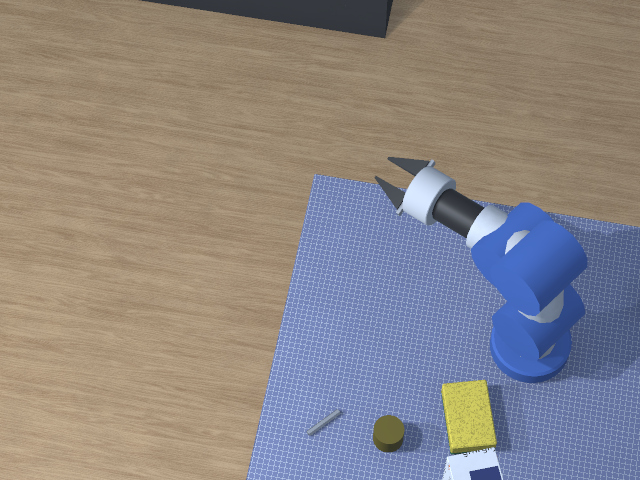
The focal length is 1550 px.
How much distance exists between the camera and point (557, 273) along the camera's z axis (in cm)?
222.9

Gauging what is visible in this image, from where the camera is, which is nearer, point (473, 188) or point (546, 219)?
point (546, 219)

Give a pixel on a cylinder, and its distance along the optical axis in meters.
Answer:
(388, 433), 2.379 meters

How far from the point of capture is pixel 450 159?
3524mm

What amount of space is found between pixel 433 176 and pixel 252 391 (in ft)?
3.296

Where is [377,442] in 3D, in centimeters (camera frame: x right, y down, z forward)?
(8.9, 31.2, 238.7)

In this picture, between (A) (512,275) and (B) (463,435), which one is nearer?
(A) (512,275)

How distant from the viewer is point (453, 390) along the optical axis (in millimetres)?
2421

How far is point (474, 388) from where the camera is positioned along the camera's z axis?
2.422m

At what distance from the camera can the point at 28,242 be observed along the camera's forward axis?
3.426 metres

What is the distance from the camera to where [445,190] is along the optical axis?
2405 millimetres

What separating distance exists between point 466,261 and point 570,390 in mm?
277

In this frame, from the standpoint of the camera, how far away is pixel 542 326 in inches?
91.67

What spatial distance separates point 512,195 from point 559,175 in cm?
12.1

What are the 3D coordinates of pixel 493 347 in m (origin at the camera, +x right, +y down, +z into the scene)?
(0.275, 0.170, 2.453)

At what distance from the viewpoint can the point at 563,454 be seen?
2402 millimetres

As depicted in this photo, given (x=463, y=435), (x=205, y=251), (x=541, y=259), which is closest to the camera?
(x=541, y=259)

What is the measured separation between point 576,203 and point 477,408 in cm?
116.4
